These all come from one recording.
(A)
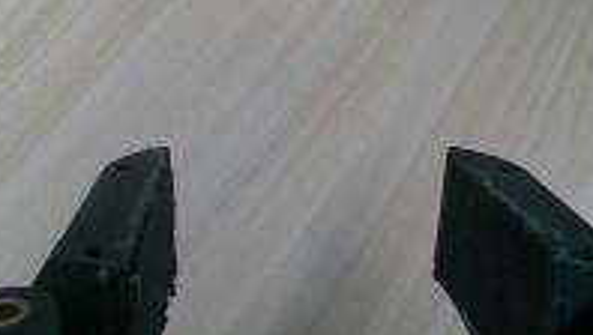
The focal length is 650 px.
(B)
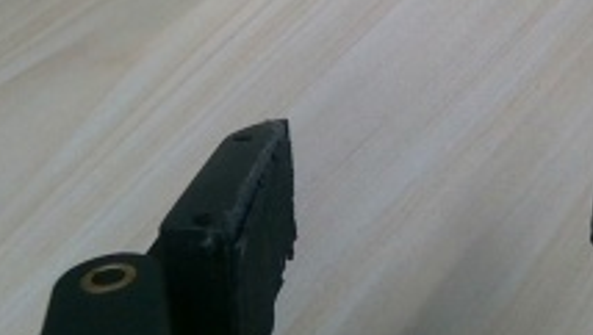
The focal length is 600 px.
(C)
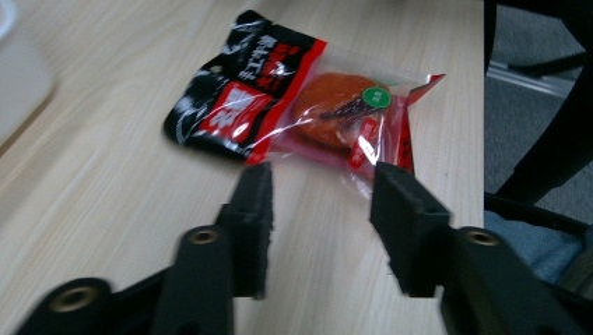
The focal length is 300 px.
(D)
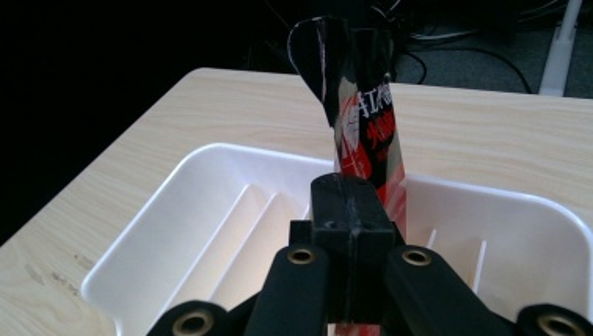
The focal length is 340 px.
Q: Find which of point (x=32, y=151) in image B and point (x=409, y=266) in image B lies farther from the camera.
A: Point (x=32, y=151) in image B
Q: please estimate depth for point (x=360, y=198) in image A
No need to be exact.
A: 6 inches
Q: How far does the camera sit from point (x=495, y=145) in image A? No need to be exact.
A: 7 inches
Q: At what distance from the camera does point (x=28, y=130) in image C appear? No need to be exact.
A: 7 inches
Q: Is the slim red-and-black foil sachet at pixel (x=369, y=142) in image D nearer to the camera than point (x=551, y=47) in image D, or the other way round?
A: The slim red-and-black foil sachet at pixel (x=369, y=142) in image D
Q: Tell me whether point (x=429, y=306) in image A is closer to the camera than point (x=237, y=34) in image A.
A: Yes
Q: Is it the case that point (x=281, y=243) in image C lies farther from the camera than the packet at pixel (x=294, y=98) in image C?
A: No
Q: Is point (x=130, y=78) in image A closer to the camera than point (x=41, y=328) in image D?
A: Yes
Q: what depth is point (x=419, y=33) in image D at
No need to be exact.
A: 59 inches
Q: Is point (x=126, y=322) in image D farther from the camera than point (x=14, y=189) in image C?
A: Yes
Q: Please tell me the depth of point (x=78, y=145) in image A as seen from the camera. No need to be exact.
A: 6 inches
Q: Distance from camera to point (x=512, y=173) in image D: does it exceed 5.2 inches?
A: Yes
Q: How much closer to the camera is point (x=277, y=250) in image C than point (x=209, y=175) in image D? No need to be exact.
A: 4 inches
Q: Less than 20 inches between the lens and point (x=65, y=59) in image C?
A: Yes
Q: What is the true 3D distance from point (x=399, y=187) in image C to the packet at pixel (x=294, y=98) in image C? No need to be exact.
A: 5 inches
